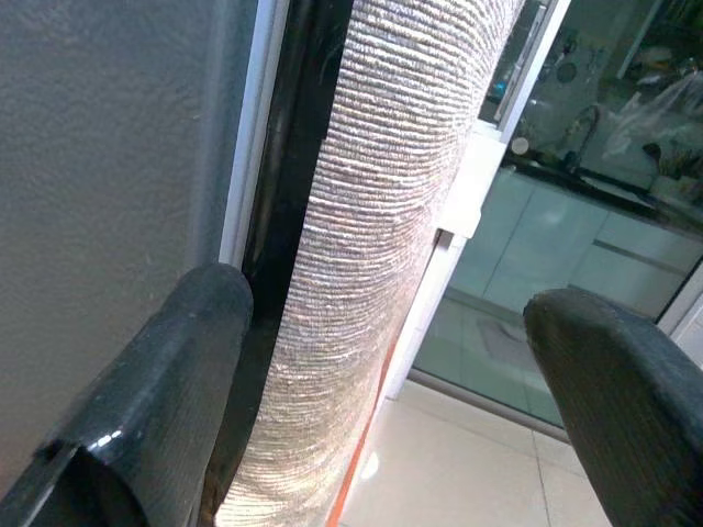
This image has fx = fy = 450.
- Out of the surface at 196,142 and the surface at 653,429, which is closer in?
- the surface at 653,429
- Out of the surface at 97,32 and the surface at 148,257, which is closer in?
- the surface at 97,32
- Out of the surface at 338,351 and the surface at 183,458, which is closer in?
- the surface at 183,458
- So how far away from us is the surface at 187,443 in this picture?
- 6.7 centimetres
